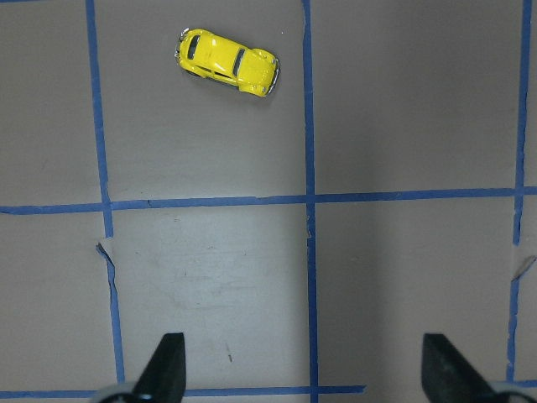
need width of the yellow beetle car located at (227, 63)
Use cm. 4.5
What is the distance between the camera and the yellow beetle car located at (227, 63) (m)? 0.414
